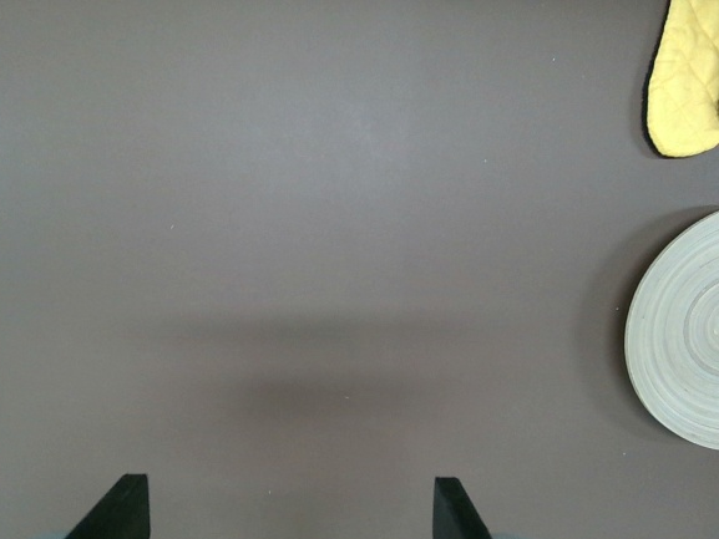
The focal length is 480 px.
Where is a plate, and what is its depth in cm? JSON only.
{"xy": [682, 337], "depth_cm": 57.0}
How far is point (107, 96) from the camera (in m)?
0.538
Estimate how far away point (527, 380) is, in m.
0.593
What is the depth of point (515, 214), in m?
0.557
